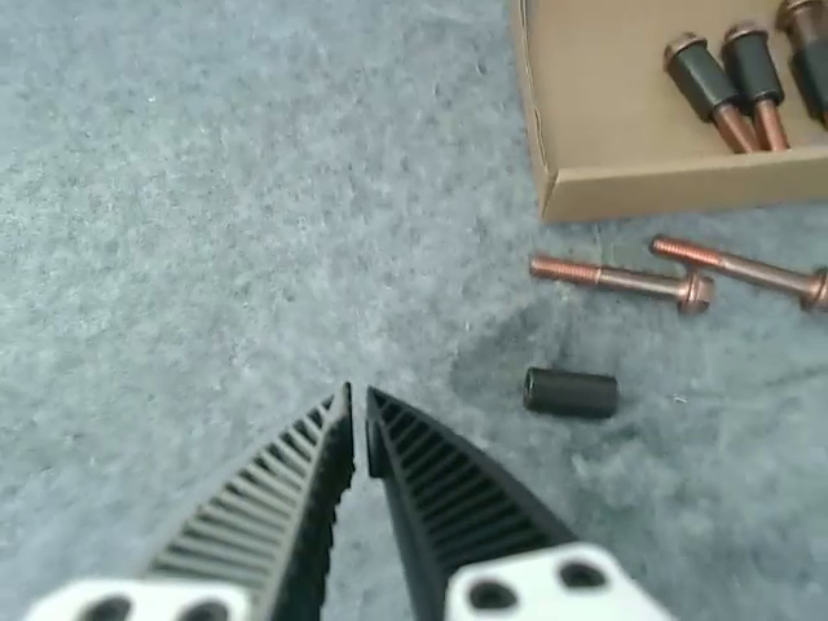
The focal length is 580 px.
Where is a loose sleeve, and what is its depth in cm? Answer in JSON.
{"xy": [571, 393], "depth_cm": 21.5}
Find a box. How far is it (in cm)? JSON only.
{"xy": [648, 193], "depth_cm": 22.6}
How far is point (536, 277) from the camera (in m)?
0.24
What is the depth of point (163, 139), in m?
0.26
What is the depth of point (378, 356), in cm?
23.2
